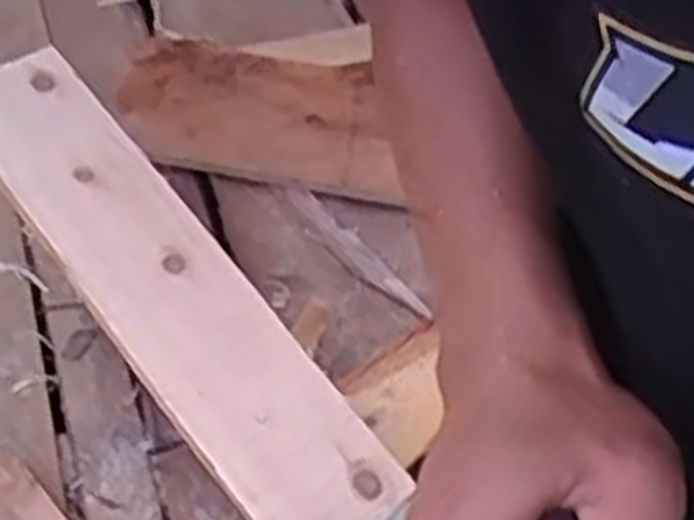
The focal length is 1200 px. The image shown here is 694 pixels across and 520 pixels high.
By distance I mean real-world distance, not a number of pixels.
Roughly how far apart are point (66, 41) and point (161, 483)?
0.479m

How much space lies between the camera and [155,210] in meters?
0.859

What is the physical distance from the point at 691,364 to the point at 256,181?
73.6 cm

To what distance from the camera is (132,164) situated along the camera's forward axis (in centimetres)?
87.6

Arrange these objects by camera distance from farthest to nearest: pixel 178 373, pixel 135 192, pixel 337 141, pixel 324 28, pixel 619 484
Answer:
pixel 324 28 → pixel 337 141 → pixel 135 192 → pixel 178 373 → pixel 619 484

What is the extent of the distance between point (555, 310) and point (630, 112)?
7.6cm

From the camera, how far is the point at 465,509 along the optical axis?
0.281m

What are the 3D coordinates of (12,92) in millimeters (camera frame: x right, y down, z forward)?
(-242, -121, 901)

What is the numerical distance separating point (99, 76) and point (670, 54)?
90.6 centimetres

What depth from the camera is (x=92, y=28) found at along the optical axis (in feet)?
3.763

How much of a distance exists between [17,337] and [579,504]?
694mm

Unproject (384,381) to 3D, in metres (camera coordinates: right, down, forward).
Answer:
(0.027, 0.086, 0.849)

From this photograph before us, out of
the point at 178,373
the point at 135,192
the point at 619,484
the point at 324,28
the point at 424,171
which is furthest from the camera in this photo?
the point at 324,28

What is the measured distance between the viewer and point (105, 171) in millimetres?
871

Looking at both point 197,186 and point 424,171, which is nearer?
point 424,171

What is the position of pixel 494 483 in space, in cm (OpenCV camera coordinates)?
(3.5, 5.3, 28.3)

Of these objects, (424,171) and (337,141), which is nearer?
(424,171)

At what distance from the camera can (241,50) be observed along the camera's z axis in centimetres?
109.4

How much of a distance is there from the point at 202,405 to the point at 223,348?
48 millimetres

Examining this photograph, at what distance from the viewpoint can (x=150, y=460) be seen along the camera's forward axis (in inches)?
32.86

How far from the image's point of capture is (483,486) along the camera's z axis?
0.930ft

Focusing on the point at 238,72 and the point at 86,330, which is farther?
the point at 238,72

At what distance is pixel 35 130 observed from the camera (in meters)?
0.885
